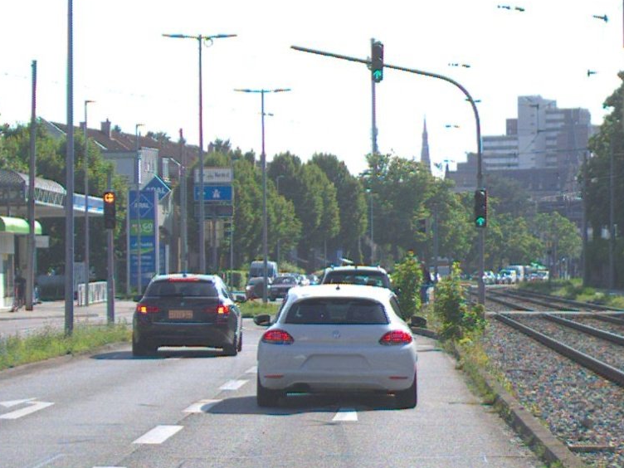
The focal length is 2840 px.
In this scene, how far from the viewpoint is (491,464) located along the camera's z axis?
21.9 meters

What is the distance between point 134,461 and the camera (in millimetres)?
22166

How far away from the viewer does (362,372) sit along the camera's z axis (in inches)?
1203

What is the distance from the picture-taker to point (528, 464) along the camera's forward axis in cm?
2173

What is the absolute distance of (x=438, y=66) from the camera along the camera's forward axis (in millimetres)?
62334

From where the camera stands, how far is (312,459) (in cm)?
2229

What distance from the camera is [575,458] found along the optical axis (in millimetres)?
22041
